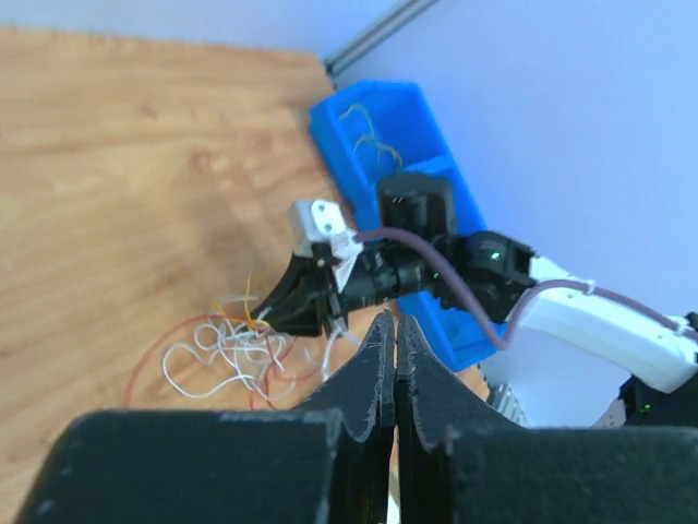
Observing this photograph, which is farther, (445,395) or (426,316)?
(426,316)

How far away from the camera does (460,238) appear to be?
472 millimetres

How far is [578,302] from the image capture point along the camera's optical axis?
16.30 inches

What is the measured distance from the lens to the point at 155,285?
46.1 centimetres

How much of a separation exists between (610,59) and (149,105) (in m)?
0.66

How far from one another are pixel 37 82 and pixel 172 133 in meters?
0.13

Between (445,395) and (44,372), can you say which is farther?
(44,372)

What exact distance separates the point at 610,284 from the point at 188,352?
706mm

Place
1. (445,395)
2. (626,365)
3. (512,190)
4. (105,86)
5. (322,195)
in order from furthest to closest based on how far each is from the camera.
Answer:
(512,190)
(322,195)
(105,86)
(626,365)
(445,395)

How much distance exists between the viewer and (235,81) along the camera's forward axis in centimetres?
65.3

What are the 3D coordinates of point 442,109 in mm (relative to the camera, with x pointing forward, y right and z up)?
(847, 171, 277)

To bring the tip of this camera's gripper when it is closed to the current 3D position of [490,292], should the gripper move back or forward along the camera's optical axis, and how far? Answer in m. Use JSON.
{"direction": "forward", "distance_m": 0.279}

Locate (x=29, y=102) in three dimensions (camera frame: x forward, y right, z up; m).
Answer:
(0.437, -0.273, 0.138)

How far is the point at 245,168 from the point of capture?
609 millimetres

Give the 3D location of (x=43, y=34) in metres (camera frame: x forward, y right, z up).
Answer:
(0.469, -0.282, 0.211)

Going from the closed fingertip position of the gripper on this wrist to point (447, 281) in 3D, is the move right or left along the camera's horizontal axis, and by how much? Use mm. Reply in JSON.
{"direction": "right", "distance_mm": 76}

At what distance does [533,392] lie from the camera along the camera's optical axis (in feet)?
3.09

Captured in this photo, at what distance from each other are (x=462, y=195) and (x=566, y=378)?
0.42 m

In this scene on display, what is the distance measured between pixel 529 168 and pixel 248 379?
594mm

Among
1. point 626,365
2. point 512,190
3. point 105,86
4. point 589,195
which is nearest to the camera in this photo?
point 626,365

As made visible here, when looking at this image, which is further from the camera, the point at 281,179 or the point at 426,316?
the point at 426,316

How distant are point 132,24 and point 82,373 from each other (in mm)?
368

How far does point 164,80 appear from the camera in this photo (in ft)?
1.83

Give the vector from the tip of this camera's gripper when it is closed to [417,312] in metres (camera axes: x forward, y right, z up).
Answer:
(0.580, 0.093, -0.060)

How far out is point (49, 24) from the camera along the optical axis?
0.47m

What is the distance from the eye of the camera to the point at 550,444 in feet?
0.10

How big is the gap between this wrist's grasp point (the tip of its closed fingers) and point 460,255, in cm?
32.3
